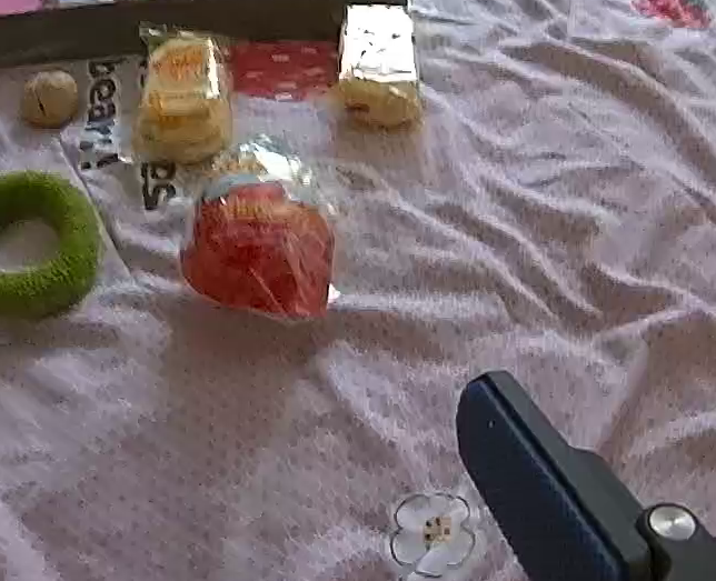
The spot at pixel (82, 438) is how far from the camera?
around 21.2 cm
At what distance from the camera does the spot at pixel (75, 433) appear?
around 21.3 cm
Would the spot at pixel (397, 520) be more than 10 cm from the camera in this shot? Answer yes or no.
yes
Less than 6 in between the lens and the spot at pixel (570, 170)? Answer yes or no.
no
